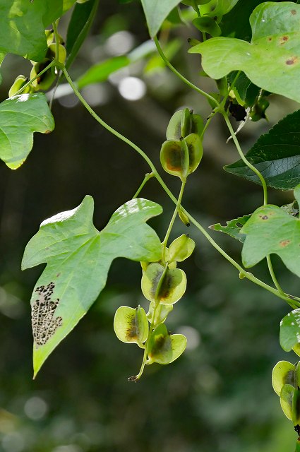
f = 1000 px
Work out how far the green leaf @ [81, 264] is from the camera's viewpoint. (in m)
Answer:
0.448 m
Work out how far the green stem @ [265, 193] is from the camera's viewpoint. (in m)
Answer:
0.490 m
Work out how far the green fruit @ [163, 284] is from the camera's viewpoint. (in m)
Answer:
0.466 m
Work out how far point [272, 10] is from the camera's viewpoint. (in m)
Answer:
0.459 m
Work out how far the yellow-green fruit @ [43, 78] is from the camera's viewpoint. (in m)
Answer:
0.531 m
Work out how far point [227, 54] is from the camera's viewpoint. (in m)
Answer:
0.441 m
